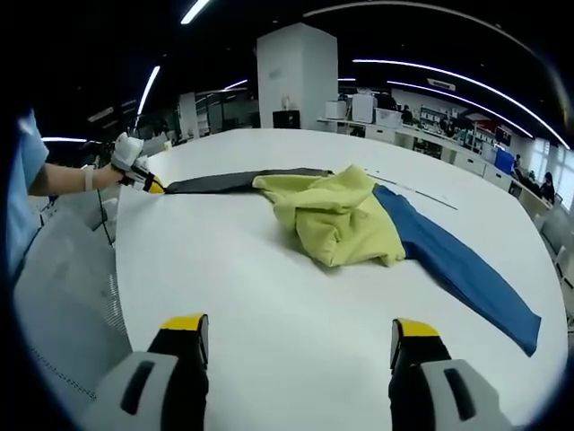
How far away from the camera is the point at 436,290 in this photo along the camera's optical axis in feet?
0.544

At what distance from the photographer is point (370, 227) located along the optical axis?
0.243m

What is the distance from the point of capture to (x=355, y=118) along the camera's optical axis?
2067 millimetres

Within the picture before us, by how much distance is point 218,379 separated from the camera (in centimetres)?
11.2

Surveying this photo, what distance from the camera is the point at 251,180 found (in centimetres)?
39.0

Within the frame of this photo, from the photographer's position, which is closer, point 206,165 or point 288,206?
point 288,206

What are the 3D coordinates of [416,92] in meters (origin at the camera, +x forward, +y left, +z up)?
(3.718, -3.623, 4.101)

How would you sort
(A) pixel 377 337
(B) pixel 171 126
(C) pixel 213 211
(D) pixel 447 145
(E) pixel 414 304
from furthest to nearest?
(B) pixel 171 126 > (D) pixel 447 145 > (C) pixel 213 211 > (E) pixel 414 304 > (A) pixel 377 337

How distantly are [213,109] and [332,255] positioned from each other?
20.200 feet

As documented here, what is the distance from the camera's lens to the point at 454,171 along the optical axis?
553mm

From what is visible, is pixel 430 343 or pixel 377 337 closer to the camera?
pixel 430 343

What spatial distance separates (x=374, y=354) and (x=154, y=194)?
0.605 m

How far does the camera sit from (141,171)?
35.4cm

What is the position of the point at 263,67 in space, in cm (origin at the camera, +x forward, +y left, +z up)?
(231.8, 55.9, 274.3)

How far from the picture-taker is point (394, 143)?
6.108ft

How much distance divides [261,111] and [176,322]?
348.3cm

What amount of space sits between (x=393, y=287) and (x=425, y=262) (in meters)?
0.066

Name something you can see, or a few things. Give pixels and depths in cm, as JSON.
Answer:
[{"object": "blue sleeve", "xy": [457, 265], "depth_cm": 19.0}]
